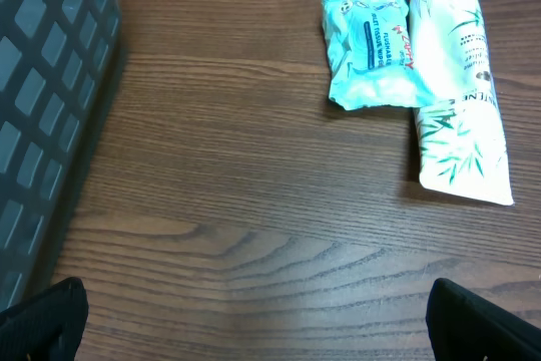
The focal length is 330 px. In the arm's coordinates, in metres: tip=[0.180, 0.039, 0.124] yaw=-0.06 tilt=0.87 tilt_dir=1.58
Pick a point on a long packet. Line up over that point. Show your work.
Long packet: at (461, 131)
Spot straight below the gripper: (266, 311)
Gap right in the picture ≈ 0.137 m
Gap up in the picture ≈ 0.115 m
Picture right, in the arm's axes = (cos(yaw), sin(yaw)) = (cos(-0.06), sin(-0.06)) = (0.998, -0.060)
Picture up, in the arm's axes = (-sin(yaw), cos(yaw)) = (0.060, 0.998)
Move = gap right × picture right + gap up × picture up = 0.137 × (0.998, -0.060) + 0.115 × (0.060, 0.998) = (0.144, 0.107) m
Target = tip + move = (0.180, 0.039) + (0.144, 0.107) = (0.324, 0.146) m
Distance to move = √(0.144² + 0.107²) = 0.179 m
Lined up to begin with (within 0.02 m)? 0.179 ≥ 0.02, so no
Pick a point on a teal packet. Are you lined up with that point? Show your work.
Teal packet: at (376, 80)
Spot straight below the gripper: (266, 311)
Gap right in the picture ≈ 0.085 m
Gap up in the picture ≈ 0.161 m
Picture right, in the arm's axes = (cos(yaw), sin(yaw)) = (cos(-0.06), sin(-0.06)) = (0.998, -0.060)
Picture up, in the arm's axes = (-sin(yaw), cos(yaw)) = (0.060, 0.998)
Move = gap right × picture right + gap up × picture up = 0.085 × (0.998, -0.060) + 0.161 × (0.060, 0.998) = (0.094, 0.156) m
Target = tip + move = (0.180, 0.039) + (0.094, 0.156) = (0.274, 0.195) m
Distance to move = √(0.094² + 0.156²) = 0.182 m
Lined up (within 0.02 m)? 0.182 ≥ 0.02, so no
